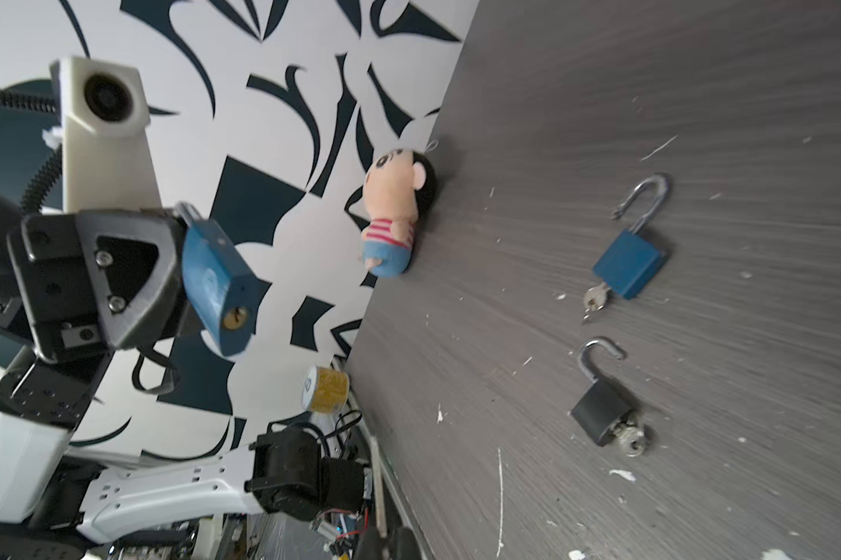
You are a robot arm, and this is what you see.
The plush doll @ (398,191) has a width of 8 centimetres.
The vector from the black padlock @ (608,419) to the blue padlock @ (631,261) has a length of 10 centimetres.
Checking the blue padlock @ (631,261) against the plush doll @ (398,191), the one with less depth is the blue padlock.
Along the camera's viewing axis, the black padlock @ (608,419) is 25 centimetres out.
